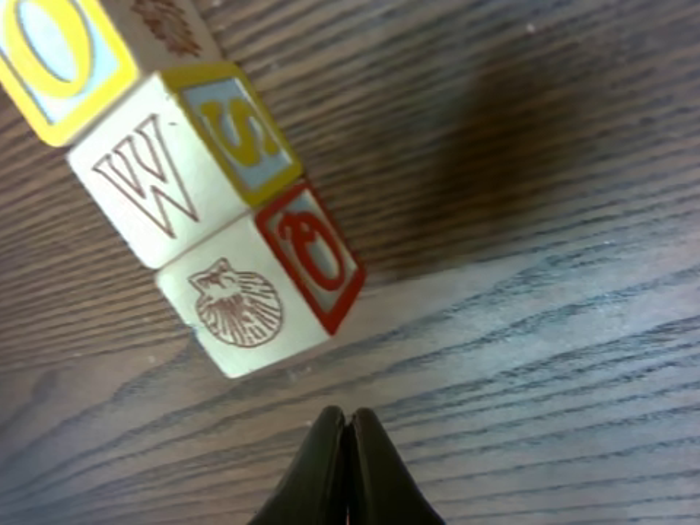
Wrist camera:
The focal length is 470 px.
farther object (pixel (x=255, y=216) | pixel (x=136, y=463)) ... Pixel (x=136, y=463)
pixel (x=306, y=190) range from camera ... 113 mm
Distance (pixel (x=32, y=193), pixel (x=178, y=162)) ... 85 mm
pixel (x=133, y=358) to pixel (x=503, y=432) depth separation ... 31 mm
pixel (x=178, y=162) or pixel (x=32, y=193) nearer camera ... Pixel (x=178, y=162)
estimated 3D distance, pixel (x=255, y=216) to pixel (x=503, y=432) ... 91 mm
